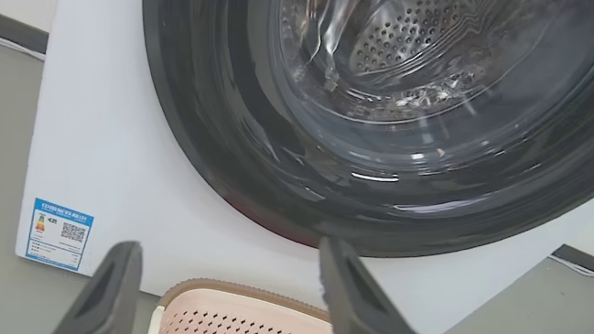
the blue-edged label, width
It's about 71 millimeters across.
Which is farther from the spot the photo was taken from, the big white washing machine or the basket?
The more distant is the basket.
